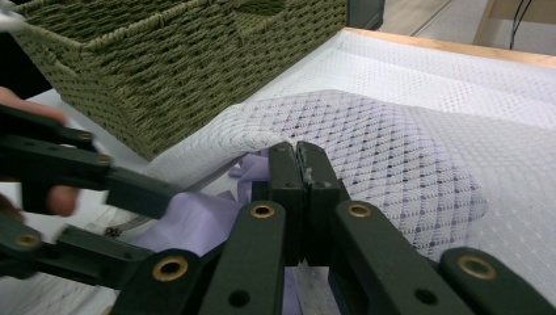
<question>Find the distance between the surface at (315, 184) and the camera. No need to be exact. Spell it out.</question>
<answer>eight centimetres</answer>
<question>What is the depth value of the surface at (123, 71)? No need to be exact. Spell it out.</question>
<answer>twenty-three centimetres</answer>
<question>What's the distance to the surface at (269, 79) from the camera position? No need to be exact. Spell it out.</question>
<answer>thirty-seven centimetres</answer>
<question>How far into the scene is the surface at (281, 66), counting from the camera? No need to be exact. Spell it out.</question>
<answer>thirty-eight centimetres</answer>
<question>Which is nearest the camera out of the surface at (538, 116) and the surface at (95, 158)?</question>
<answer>the surface at (95, 158)</answer>
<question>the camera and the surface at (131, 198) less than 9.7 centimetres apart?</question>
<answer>no</answer>
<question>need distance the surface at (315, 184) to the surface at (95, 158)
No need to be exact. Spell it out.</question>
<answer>thirteen centimetres</answer>
